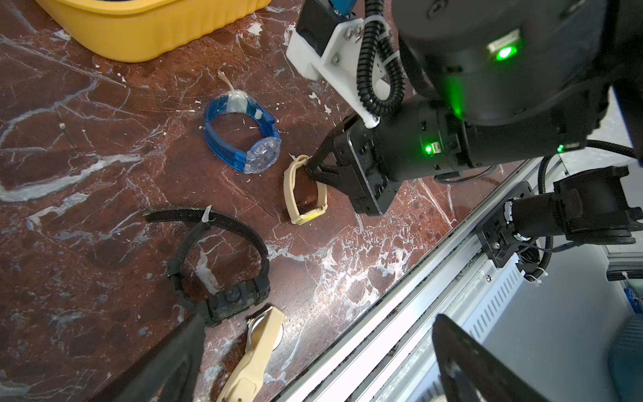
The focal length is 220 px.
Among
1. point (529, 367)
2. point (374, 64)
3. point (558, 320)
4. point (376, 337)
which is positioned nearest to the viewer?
point (374, 64)

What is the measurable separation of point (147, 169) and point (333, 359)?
24.0 cm

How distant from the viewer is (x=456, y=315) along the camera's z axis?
29.8 cm

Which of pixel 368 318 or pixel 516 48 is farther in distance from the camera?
pixel 368 318

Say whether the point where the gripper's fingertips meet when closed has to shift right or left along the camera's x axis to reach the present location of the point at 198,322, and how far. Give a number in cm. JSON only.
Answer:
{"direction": "left", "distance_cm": 4.9}

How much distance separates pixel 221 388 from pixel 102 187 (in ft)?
0.591

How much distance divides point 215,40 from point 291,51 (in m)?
0.139

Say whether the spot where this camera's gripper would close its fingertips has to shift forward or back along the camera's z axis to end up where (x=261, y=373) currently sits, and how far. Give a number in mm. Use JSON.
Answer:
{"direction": "forward", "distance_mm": 77}

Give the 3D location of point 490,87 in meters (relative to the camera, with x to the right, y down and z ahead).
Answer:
(0.060, -0.037, 0.079)

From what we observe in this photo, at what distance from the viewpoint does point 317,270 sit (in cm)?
23.9

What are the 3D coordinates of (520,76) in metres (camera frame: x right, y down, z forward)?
(0.066, -0.038, 0.074)

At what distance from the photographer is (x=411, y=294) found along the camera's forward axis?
0.926 feet

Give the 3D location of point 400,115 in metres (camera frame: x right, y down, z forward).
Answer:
(0.055, -0.054, 0.154)

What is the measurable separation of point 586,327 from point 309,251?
22.60 inches

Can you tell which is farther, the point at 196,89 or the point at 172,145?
the point at 196,89

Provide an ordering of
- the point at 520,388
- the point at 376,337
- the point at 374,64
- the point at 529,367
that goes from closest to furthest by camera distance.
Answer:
1. the point at 520,388
2. the point at 374,64
3. the point at 376,337
4. the point at 529,367

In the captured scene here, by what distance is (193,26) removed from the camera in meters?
0.214

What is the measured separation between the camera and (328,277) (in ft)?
0.794

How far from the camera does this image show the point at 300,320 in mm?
221

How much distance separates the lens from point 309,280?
233 mm

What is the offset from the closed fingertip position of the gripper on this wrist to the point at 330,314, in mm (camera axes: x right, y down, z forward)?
(11, 61, 139)

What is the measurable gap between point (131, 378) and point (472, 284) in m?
0.382

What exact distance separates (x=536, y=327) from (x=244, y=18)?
23.65 inches

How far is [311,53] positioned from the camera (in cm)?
15.7

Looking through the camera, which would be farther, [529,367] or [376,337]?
[529,367]

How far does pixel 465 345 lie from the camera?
0.076 meters

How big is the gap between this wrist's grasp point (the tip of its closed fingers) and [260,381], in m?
0.116
